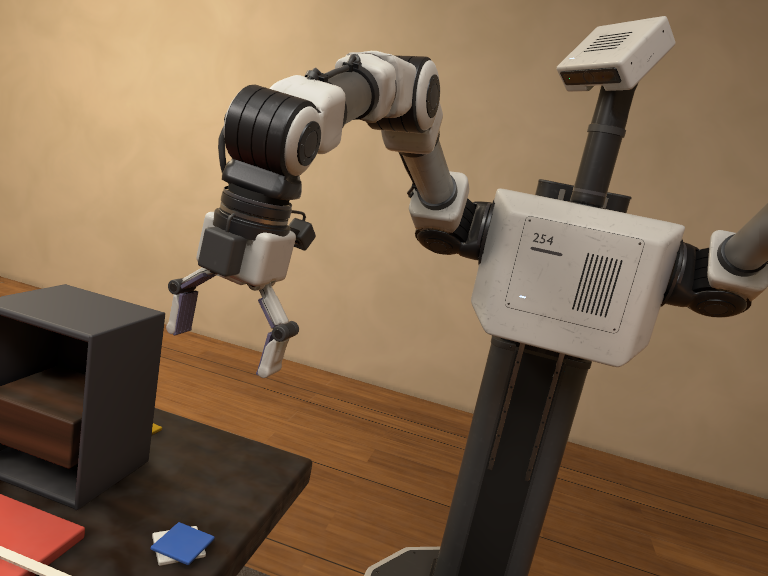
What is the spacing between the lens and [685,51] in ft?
8.540

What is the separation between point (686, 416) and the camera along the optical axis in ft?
9.389

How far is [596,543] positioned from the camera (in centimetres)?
216.8

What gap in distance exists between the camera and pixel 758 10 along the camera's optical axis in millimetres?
2505

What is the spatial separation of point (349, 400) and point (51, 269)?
2.301 m

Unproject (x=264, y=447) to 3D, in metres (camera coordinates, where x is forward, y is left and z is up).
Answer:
(0.871, 0.187, -0.250)

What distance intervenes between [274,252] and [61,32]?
3.819 metres

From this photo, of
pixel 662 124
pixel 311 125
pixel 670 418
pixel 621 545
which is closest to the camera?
pixel 311 125

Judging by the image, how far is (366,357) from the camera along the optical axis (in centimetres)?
326.2

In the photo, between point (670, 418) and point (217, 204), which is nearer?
point (670, 418)

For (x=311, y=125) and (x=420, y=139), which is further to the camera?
(x=420, y=139)

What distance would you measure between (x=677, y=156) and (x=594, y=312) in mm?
2102

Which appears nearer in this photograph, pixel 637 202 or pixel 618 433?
pixel 637 202

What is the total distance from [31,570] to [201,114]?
122.85 inches

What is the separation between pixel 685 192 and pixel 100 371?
9.140 feet

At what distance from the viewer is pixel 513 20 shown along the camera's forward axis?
2.770 meters

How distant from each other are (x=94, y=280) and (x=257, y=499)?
3.420 meters

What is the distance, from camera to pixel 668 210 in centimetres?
272.9

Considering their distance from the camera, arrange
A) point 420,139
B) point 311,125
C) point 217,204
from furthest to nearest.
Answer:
point 217,204, point 420,139, point 311,125

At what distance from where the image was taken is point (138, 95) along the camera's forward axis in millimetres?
3367

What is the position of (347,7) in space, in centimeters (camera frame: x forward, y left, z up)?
(296.6, 19.5, 149.7)

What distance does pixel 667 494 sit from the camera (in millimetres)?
2670

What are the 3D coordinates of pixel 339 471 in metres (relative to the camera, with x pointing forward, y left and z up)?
(2.308, 0.185, -0.762)
